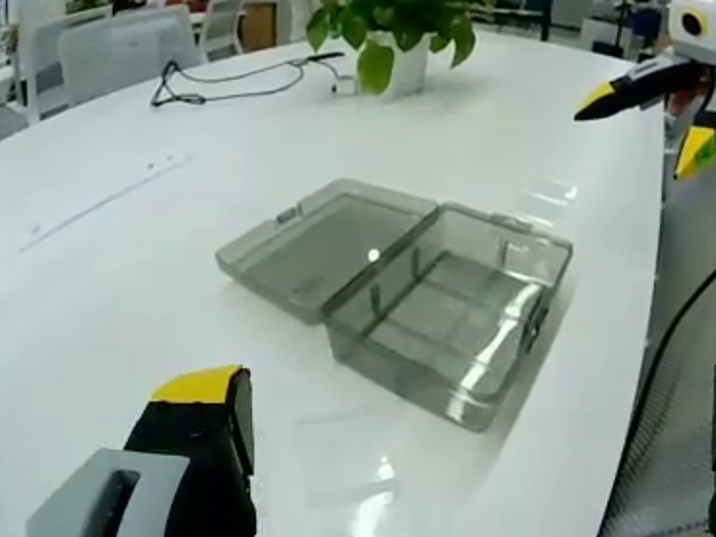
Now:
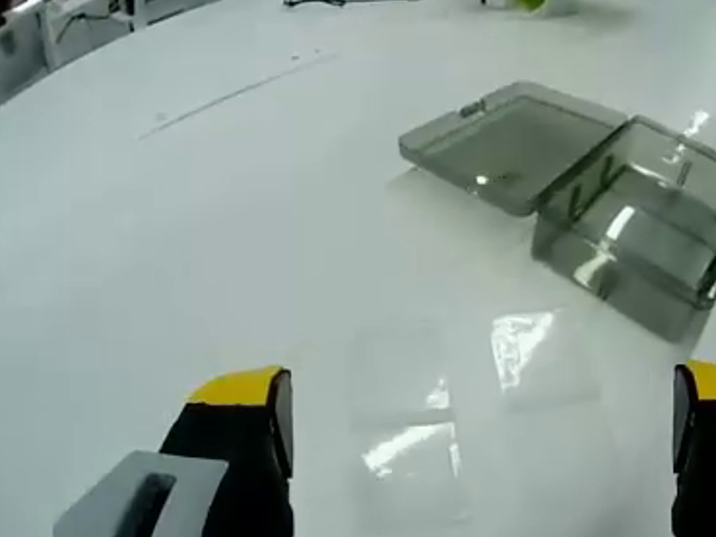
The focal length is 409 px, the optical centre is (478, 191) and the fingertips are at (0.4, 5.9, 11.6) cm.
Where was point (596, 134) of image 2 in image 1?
[402, 228]
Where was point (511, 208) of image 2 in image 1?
[306, 318]
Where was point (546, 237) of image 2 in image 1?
[343, 343]
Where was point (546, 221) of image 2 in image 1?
[335, 330]
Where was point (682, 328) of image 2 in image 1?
[488, 418]
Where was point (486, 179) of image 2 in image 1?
[288, 289]
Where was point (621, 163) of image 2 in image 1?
[438, 251]
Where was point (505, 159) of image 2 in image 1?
[313, 265]
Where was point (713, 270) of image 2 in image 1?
[515, 356]
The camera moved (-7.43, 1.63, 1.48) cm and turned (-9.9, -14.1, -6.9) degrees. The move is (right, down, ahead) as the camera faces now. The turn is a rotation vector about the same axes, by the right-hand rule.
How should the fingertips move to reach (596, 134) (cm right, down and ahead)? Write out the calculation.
Same point in image 1: (402, 228)
Lens distortion: small
With the camera's turn undone = (402, 228) rotated by (9.9, 14.1, 6.9) degrees = (504, 154)
Parallax in x = 504 - 596 = -92 px
Pixels from centre = 504 - 478 = 26 px
Depth = (focal length * move right - pixels from centre * move ahead) / parallax = (409 * (-7.43) - 26 * 1.48) / (-92) = (-3038.87 - 38.48) / (-92) = -3077.35 / (-92) = 33.4 cm
Right of the camera ≈ 10.1 cm
Down from the camera ≈ -4.8 cm
Offset = (right, down, depth) - fingertips = (10.1, -4.8, 33.4) - (0.4, 5.9, 11.6) = (9.7, -10.7, 21.8) cm
If I closed now, would that point be between the fingertips? no
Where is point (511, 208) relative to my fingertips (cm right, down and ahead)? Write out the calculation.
Same point in image 1: (306, 318)
Lens distortion: too large to triangulate
Estimated depth ≈ 24.4 cm
Right of the camera = (x - centre x) * depth / focal length = (511 - 478) * 24.4 / 409 = 2.0 cm
Down from the camera = (y - centre y) * depth / focal length = (208 - 191) * 24.4 / 409 = 1.0 cm
Offset = (right, down, depth) - fingertips = (2.0, 1.0, 24.4) - (0.4, 5.9, 11.6) = (1.6, -4.9, 12.8) cm
If I closed now, would that point be between the fingertips? no
